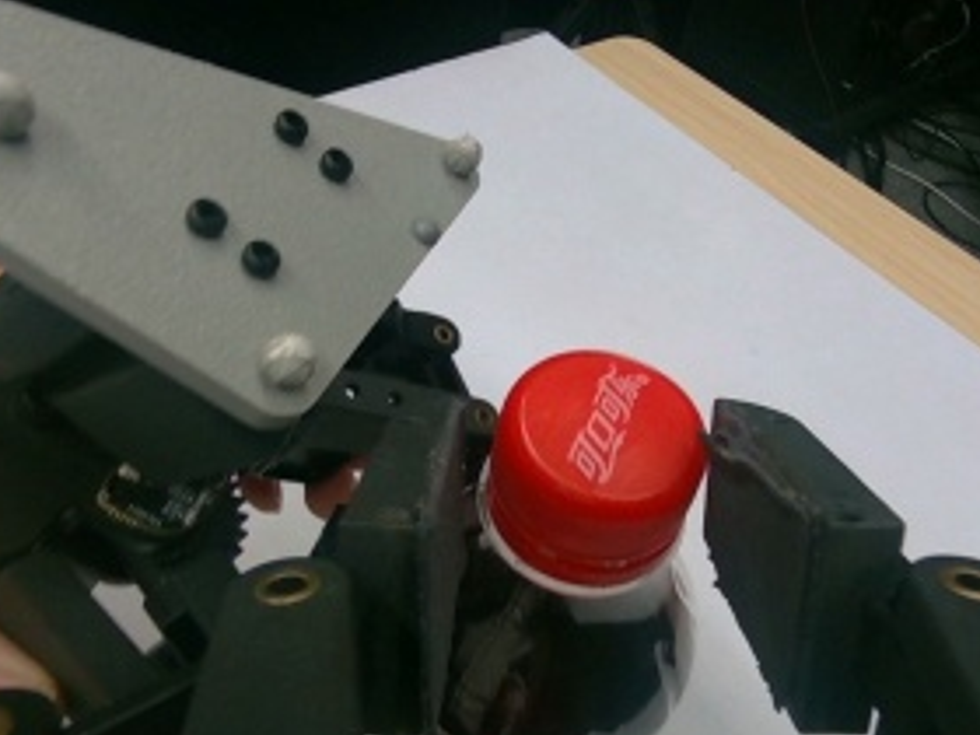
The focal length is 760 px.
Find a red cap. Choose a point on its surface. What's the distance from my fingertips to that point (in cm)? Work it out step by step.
Where the fingertips would meet: pixel (580, 459), depth ≈ 11.2 cm
Red cap: pixel (593, 460), depth ≈ 10.3 cm
Ahead = object depth − fingertip depth = 10.3 − 11.2 = -0.9 cm
Right of the fingertips ≈ 0.1 cm
Down from the fingertips ≈ 0.0 cm
Total distance = √(ahead² + right² + down²) = √((-0.9)² + 0.1² + 0.0²) = 0.9 cm
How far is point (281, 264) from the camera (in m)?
0.073
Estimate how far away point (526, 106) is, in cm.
52.0
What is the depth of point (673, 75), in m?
0.601
